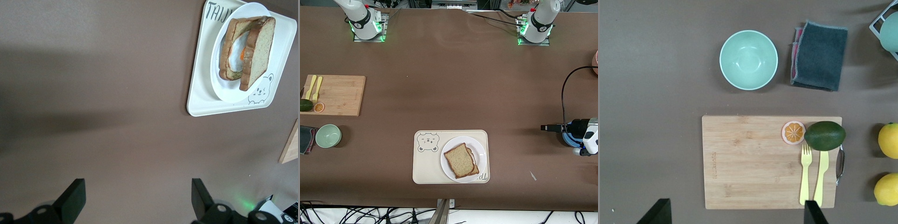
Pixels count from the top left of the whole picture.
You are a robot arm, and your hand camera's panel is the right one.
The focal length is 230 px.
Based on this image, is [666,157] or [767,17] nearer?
[767,17]

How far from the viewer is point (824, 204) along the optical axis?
56.3 centimetres

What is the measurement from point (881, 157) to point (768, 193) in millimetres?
302

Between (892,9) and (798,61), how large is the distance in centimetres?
24.7

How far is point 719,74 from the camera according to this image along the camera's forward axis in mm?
532

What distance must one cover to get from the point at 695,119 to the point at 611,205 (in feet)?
1.045

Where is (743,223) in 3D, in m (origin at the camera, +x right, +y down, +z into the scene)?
(-0.014, 0.294, 0.581)

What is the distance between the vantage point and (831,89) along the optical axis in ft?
1.680

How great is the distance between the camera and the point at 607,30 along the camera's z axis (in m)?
0.520

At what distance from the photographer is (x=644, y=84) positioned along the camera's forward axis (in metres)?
0.535

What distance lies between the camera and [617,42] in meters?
0.523

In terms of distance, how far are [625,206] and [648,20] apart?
461mm

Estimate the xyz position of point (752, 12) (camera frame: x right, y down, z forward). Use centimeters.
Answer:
(0.7, -22.1, 51.4)

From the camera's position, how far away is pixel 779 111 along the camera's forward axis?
54.2 centimetres

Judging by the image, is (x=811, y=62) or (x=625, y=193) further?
(x=625, y=193)

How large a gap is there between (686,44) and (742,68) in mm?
139

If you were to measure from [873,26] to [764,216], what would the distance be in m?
0.529

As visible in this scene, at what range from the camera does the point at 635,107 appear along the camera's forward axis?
0.542m

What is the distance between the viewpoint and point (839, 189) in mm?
568

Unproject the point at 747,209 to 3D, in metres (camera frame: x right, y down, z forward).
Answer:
(-0.004, 0.253, 0.575)

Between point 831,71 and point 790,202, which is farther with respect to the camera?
point 790,202
